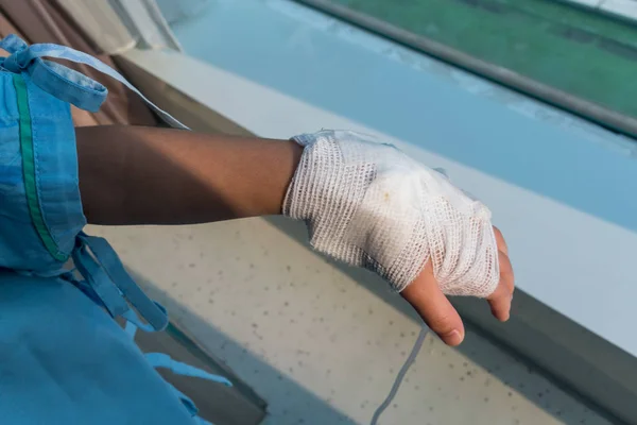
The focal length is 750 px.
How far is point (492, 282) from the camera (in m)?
0.425
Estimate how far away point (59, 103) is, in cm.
35.9
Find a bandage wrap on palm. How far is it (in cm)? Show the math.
Pixel: (391, 214)
Edge pixels: (299, 165), (497, 271)
Apparent size = sqrt((497 - 299)^2 + (271 - 165)^2) = 225 px
Actual size ≈ 12.0 cm
Distance = focal length * actual size / apparent size = 750 * 12.0 / 225 = 40.0 cm
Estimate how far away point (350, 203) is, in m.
0.393
